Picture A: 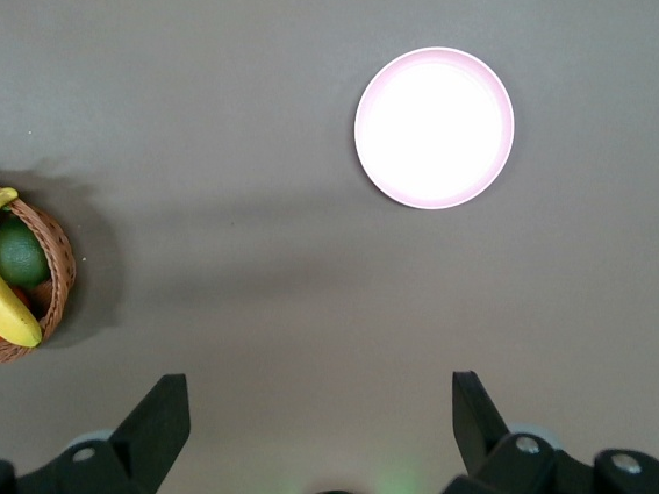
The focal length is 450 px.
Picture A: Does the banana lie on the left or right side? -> left
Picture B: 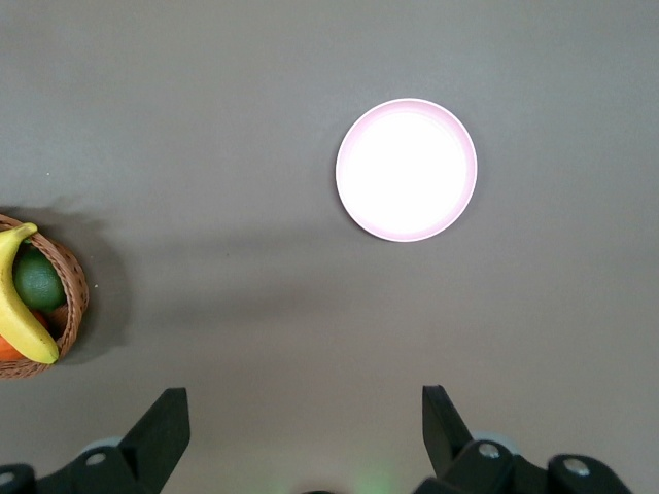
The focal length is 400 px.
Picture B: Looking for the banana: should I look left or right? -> left
